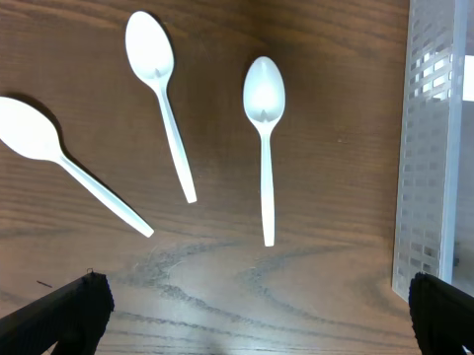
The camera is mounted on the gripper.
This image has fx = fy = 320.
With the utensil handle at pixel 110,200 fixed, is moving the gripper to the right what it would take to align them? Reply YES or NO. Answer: NO
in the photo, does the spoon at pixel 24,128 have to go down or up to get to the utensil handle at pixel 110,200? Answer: down
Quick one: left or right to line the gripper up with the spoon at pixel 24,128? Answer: left
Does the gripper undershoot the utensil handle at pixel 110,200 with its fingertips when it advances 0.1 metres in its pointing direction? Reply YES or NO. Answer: YES
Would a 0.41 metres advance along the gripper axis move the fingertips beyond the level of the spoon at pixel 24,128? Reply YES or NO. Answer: YES
